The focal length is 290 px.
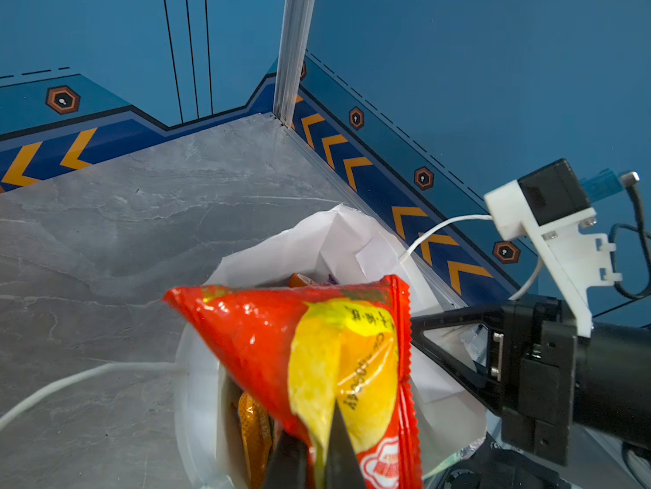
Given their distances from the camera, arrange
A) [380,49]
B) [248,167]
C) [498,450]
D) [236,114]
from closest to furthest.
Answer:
[498,450]
[380,49]
[248,167]
[236,114]

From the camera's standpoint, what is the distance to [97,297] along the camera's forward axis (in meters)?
0.417

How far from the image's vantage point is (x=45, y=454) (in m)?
0.317

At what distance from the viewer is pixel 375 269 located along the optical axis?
27.1 centimetres

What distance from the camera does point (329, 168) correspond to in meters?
0.763

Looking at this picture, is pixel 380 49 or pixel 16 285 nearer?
pixel 16 285

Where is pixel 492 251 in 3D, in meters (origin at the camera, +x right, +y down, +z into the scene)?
(0.313, 0.013, 0.565)

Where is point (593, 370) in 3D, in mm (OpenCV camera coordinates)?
(140, 62, 159)

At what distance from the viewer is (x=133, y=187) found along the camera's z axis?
0.532 m

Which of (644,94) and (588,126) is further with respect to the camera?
(588,126)

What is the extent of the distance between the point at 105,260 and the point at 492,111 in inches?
25.39

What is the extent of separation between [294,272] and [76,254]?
37.9 centimetres

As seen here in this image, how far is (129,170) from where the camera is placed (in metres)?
0.551

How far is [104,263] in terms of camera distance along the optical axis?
0.445 metres

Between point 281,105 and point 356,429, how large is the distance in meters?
0.812

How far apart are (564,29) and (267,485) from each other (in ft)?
1.744

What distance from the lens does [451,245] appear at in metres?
0.624

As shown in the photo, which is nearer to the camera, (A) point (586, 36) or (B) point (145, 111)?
(A) point (586, 36)

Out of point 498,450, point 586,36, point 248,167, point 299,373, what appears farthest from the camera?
point 248,167

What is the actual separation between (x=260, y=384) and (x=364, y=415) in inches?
1.18

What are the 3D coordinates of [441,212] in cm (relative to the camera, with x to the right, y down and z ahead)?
(23.4, -6.0, 60.9)

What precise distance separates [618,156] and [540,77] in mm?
136

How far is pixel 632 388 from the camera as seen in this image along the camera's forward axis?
0.151 metres
